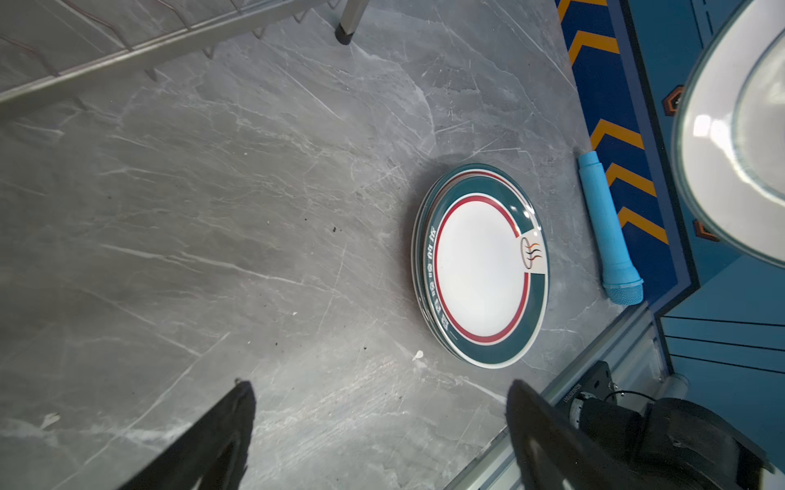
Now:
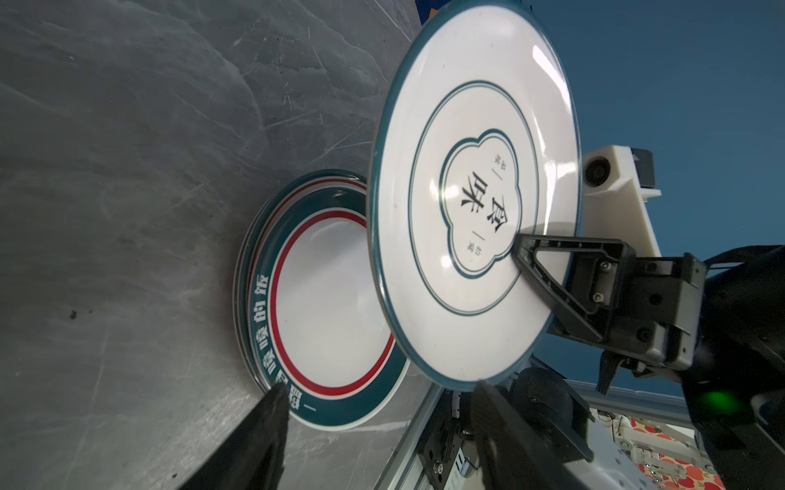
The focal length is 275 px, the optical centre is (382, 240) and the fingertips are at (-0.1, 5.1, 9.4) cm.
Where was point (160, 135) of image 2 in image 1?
[379, 133]
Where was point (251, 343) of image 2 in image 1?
[424, 271]
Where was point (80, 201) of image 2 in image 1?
[343, 167]
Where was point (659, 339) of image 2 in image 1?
out of view
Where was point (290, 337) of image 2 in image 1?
[444, 280]
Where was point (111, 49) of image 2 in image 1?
[363, 82]
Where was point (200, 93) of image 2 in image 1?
[401, 108]
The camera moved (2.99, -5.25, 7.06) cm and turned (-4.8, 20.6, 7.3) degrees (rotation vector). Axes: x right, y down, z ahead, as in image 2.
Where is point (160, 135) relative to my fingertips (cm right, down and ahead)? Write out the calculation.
Match in image 1: (379, 133)
Lens distortion: small
With the camera's turn undone = (379, 133) rotated by (4.8, -20.6, -7.3) degrees = (256, 103)
Disparity in x = 256 - 160 = 96 px
Pixels from centre = 256 - 382 = -126 px
Depth = (focal length · move right - pixels from centre · move ahead) / disparity = (275 · 2.99 - (-126) · 7.06) / 96 = (822.25 - (-889.56)) / 96 = 1711.81 / 96 = 17.8 cm
Right of the camera ≈ -14.3 cm
Down from the camera ≈ -6.4 cm
From the fingertips = (right, down, depth) - fingertips = (-14.3, -6.4, 17.8) - (-0.1, 5.1, 9.4) = (-14.2, -11.5, 8.4) cm
If I closed now, would that point be between the fingertips? no
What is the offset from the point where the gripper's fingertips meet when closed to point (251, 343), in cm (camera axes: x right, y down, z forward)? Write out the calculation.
Match in image 1: (424, 271)
Lens distortion: small
With the camera's turn undone = (424, 271) rotated by (4.8, -20.6, -7.3) degrees = (326, 249)
Disparity in y = 249 - 343 = -94 px
Pixels from centre = 249 - 240 = 9 px
Depth = (focal length · move down - pixels from centre · move ahead) / disparity = (275 · (-5.25) - 9 · 7.06) / (-94) = (-1443.75 - 63.54) / (-94) = -1507.29 / (-94) = 16.0 cm
Right of the camera ≈ -7.6 cm
Down from the camera ≈ 5.6 cm
From the fingertips = (right, down, depth) - fingertips = (-7.6, 5.6, 16.0) - (-0.1, 5.1, 9.4) = (-7.5, 0.5, 6.6) cm
If I closed now, would that point be between the fingertips? no
